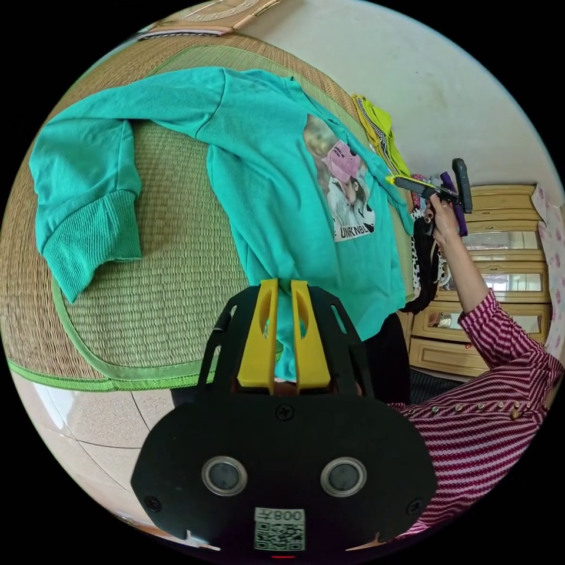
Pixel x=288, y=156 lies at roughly 18.8 cm from the camera.
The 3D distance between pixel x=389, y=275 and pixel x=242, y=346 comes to 42.9 cm.
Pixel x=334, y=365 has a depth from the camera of 6.7 cm.
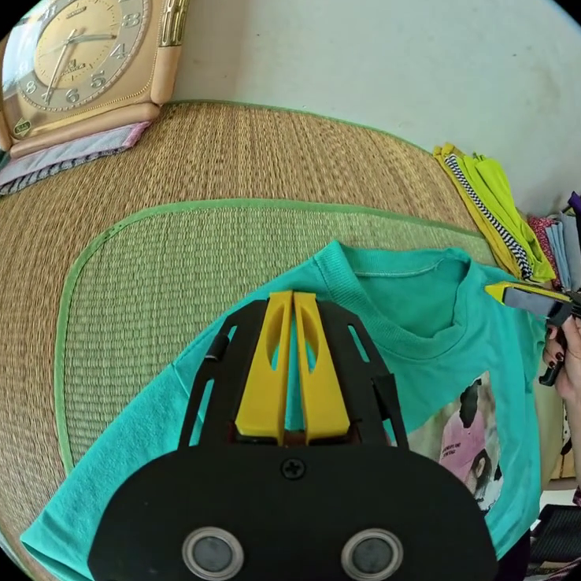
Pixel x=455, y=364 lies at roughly 19.8 cm from the camera.
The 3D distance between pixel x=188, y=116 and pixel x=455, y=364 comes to 50.4 cm.
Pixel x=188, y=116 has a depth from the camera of 26.8 cm.
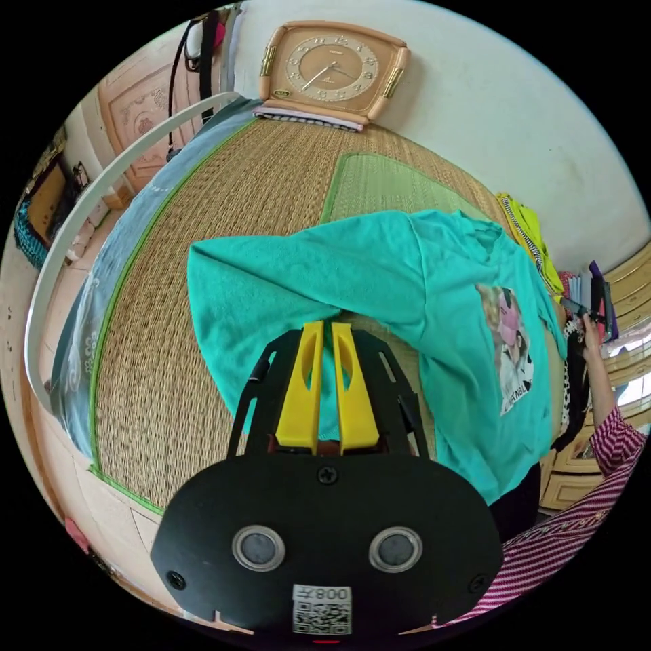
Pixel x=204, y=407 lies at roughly 16.0 cm from the camera.
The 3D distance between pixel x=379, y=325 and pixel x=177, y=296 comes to 23.9 cm.
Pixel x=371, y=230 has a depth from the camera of 23.7 cm.
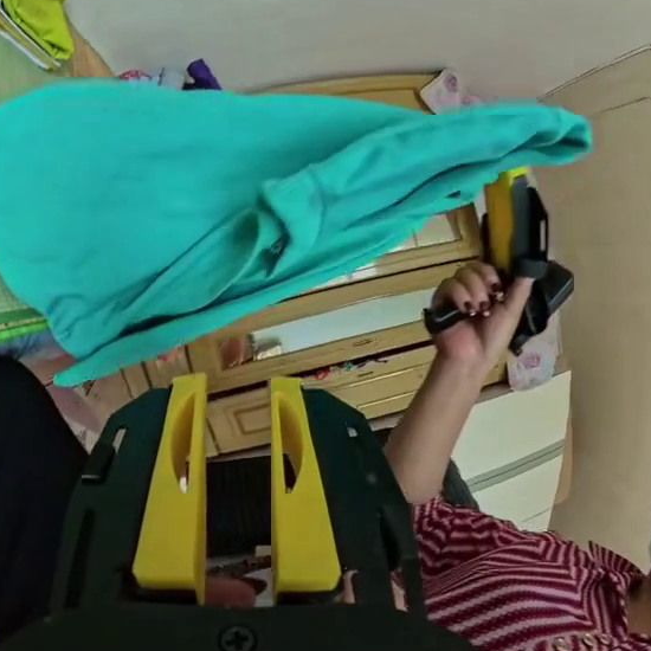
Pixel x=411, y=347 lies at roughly 154.6 cm from the camera.
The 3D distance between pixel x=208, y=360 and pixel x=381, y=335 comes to 78.4 cm.
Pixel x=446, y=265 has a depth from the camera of 161.9 cm.
